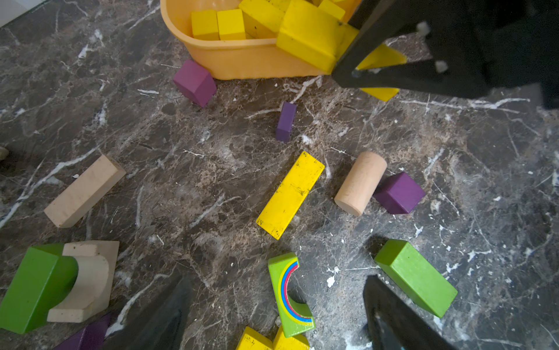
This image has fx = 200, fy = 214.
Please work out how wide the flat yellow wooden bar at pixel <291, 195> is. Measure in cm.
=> Maybe 2.9 cm.
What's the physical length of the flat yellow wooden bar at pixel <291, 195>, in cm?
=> Roughly 8.9 cm at its longest.
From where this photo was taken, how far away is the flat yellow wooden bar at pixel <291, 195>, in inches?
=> About 8.1 in.
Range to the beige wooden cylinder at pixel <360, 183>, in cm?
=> It's 19.7 cm away.
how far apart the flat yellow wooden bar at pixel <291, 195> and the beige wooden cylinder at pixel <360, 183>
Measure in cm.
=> The distance is about 7.1 cm.
